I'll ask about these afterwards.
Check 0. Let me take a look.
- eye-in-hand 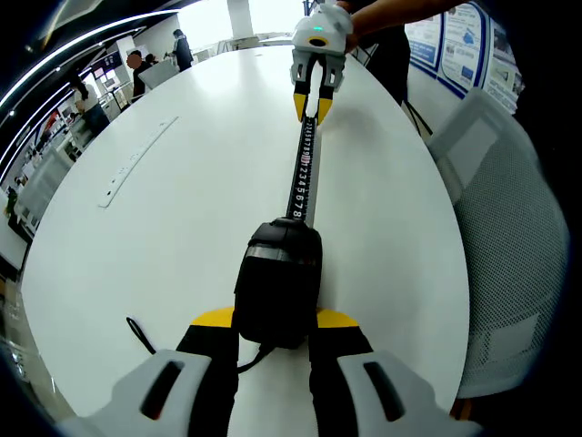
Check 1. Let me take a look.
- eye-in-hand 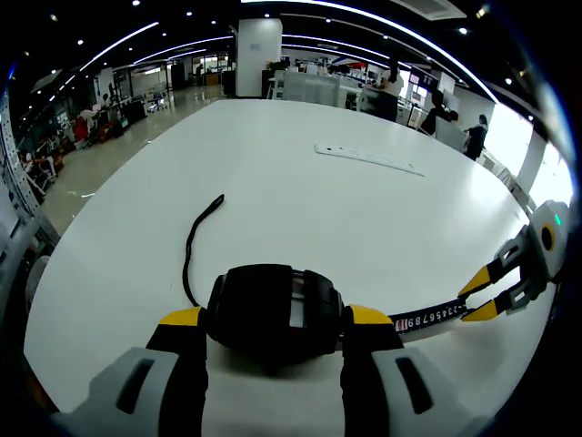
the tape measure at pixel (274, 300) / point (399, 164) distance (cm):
46
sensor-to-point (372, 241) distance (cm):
22
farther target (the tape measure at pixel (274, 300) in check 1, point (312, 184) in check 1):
point (312, 184) in check 1
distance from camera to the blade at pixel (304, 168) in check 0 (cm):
24
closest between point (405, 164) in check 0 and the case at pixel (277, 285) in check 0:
case at pixel (277, 285) in check 0
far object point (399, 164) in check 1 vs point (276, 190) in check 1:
point (399, 164) in check 1
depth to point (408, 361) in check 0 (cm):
12
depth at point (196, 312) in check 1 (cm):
9
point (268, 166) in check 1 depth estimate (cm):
32
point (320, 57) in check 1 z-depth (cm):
417
